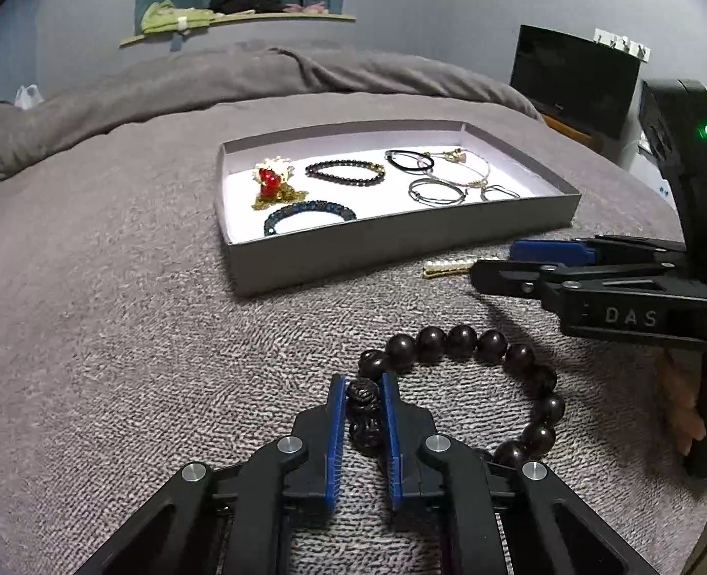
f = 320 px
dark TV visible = yes
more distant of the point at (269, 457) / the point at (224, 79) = the point at (224, 79)
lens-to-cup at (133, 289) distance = can't see any cup
